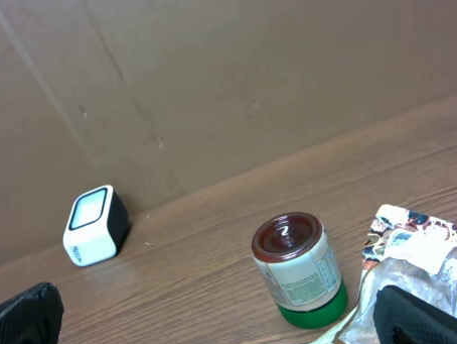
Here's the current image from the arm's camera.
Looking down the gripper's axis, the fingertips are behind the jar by 13 cm.
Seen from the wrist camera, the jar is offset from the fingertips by 6 cm to the right.
